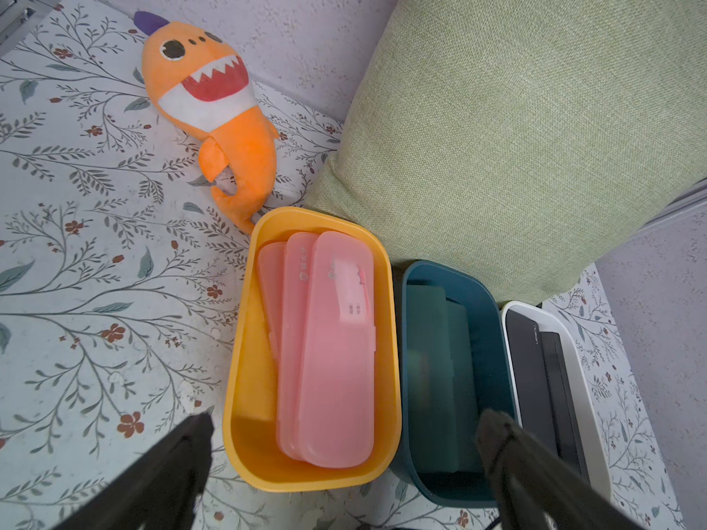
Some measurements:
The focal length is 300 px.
left/right + up/down from the gripper's centerline to the yellow tub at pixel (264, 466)
(Unit: centimetres) Reply in plain English.
Answer:
Just 7.3 centimeters to the left and 16.1 centimeters down.
Along the approach vector, what's the offset from the TCP to the yellow tub, in centimetres? Reply in plain English.
Answer:
Approximately 8.4 centimeters.
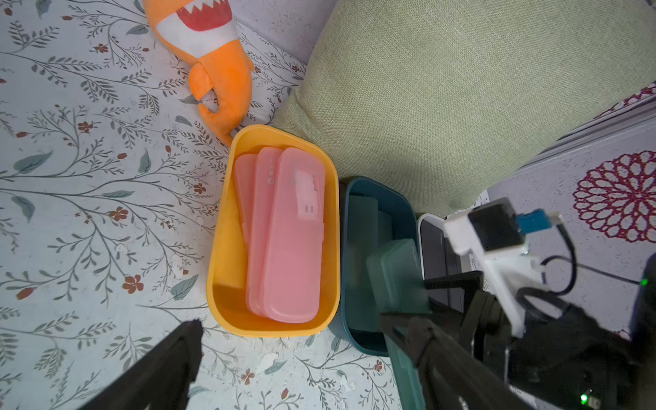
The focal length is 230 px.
Along the approach vector, what's the offset from the TCP to the yellow tub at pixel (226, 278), in centimetres? Reply in plain English.
Answer:
Approximately 15.5 centimeters.
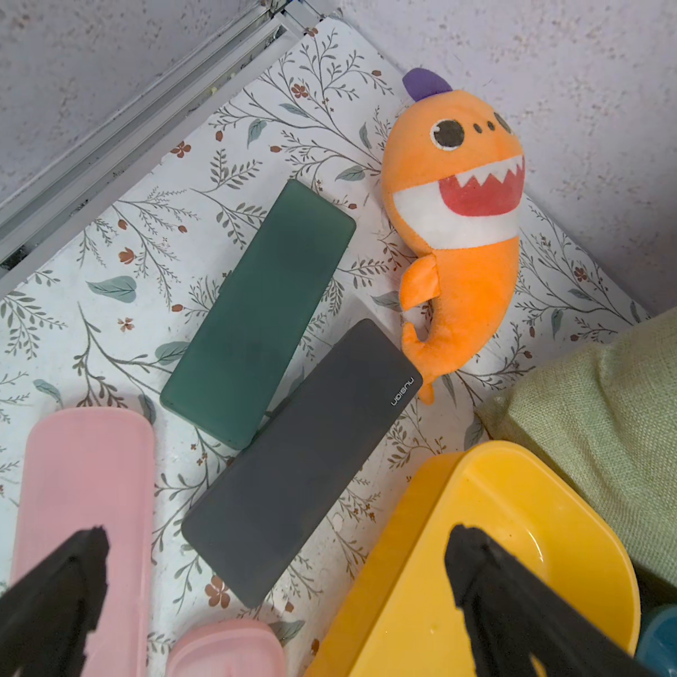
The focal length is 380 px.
Along the approach vector, what's the offset from the TCP to the black case at pixel (249, 525), in centimetres? Reply in plain English.
Answer:
Approximately 10.1 centimeters.
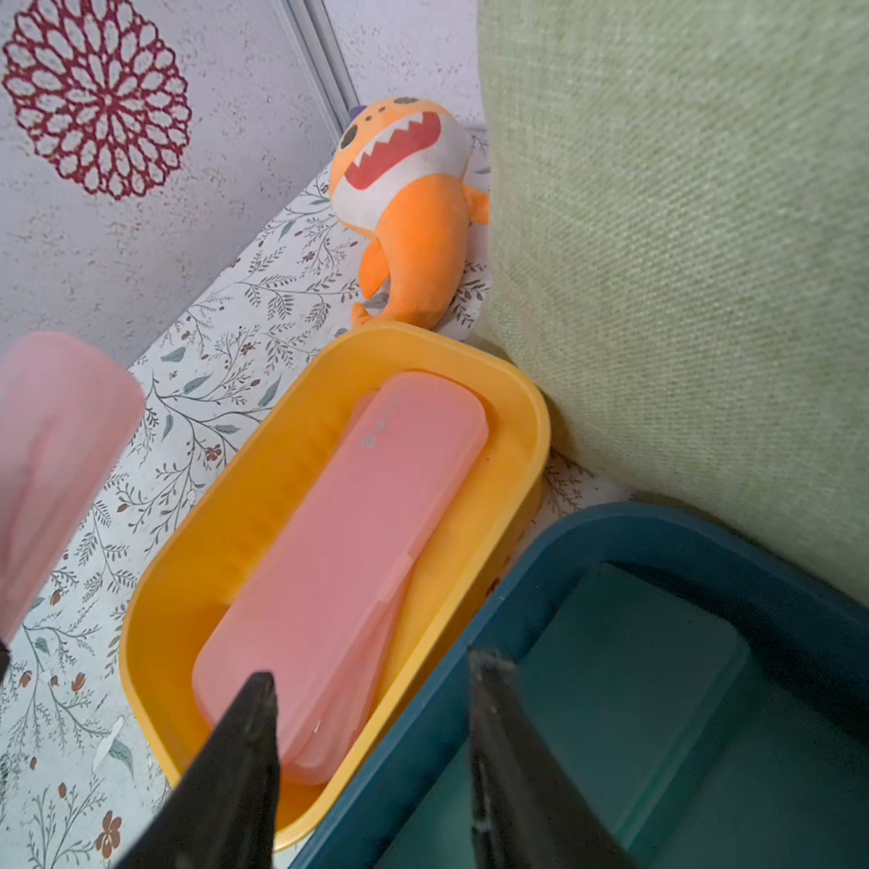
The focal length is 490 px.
Along the approach vector, what's the offset from the TCP to the yellow tub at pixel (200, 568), in centimetres? Reply in plain English.
Answer:
Approximately 17.1 centimeters.
